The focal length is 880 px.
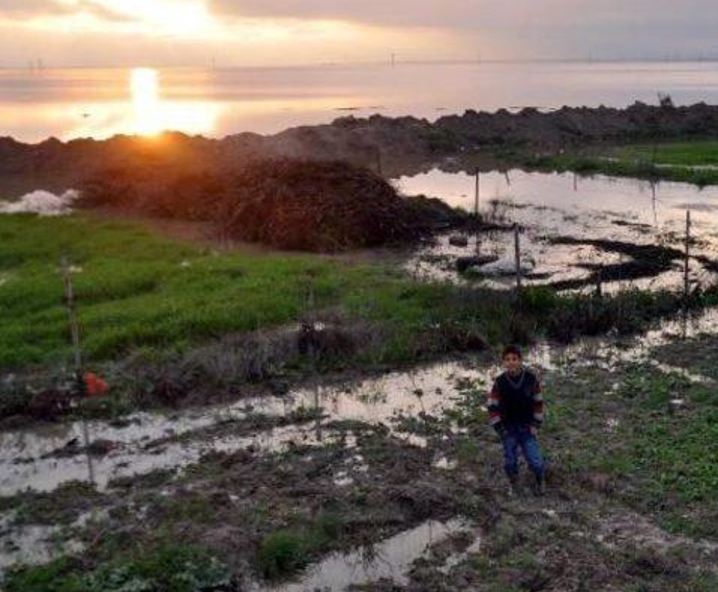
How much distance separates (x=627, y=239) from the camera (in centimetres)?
2466

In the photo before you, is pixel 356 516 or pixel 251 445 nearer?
pixel 356 516

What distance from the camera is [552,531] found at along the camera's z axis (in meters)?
8.85

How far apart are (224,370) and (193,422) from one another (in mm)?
1526

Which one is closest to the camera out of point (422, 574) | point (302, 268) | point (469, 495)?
point (422, 574)

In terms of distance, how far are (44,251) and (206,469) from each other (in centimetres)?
1442

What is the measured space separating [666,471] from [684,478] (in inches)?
10.4

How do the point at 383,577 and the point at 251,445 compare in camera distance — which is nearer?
the point at 383,577

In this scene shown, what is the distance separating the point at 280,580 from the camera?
8325mm

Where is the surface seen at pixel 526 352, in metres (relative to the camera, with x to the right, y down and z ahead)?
(2.94, 0.99, 15.33)

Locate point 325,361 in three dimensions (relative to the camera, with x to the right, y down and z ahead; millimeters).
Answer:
(-566, 1096, 14657)

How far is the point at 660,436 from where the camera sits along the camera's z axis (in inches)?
434

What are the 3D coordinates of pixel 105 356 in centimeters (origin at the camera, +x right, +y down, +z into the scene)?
(-424, 102, 1472)

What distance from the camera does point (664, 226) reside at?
88.7ft

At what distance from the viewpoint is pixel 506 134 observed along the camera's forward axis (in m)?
53.6

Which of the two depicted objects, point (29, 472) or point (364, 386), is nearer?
point (29, 472)

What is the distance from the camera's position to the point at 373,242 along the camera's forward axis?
2471 cm

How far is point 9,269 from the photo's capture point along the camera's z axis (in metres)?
21.7

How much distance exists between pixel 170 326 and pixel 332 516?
729cm

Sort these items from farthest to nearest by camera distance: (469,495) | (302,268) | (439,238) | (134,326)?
(439,238), (302,268), (134,326), (469,495)

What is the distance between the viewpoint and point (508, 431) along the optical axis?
9.85 metres

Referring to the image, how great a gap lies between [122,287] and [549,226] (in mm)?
13939

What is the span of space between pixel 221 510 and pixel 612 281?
42.8 feet
